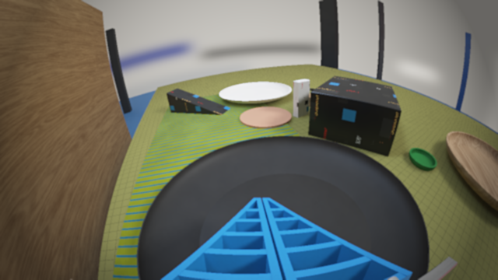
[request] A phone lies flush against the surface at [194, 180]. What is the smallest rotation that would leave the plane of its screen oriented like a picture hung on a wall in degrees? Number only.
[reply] 58
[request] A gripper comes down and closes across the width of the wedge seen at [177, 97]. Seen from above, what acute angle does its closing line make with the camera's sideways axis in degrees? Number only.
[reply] 66
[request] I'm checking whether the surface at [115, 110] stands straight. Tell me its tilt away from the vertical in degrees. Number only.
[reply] 0
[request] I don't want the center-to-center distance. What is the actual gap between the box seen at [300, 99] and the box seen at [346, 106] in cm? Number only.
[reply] 3.1
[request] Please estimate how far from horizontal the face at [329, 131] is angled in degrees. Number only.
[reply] 90
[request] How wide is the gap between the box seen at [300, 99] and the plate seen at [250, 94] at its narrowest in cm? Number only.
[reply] 6.7
